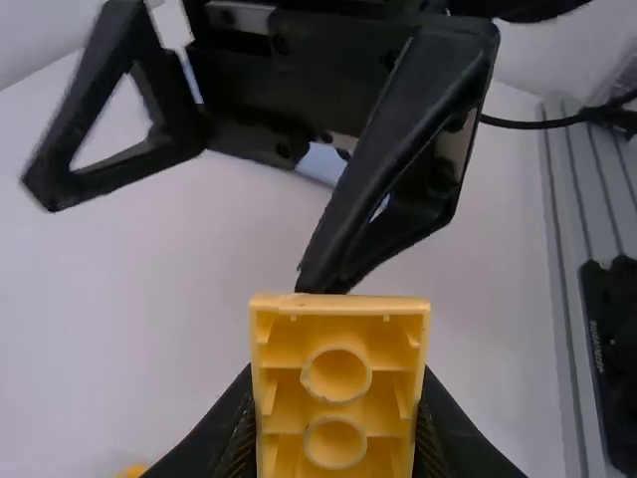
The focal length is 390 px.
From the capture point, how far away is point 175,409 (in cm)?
28.1

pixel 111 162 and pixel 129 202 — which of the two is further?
pixel 129 202

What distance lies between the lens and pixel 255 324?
0.071 m

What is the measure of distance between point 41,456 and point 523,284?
17.80 inches

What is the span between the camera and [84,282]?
32.5cm

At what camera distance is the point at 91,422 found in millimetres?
264

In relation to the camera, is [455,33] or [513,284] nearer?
[455,33]

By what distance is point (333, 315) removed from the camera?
0.074 m

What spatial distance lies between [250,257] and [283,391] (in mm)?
307

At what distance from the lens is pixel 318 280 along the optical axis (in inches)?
3.59

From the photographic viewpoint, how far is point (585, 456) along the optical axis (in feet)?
1.014

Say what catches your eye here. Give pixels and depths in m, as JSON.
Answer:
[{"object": "yellow block", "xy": [334, 387], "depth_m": 0.075}]

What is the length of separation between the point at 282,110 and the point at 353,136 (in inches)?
1.27

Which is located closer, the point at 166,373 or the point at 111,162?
the point at 111,162

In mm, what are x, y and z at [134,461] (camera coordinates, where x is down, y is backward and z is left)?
(146, -256, 128)

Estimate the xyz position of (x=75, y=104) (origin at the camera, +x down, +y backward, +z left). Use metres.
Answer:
(-0.045, -0.124, 0.082)

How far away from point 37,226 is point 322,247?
0.365m

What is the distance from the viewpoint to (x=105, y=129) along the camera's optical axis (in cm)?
43.9
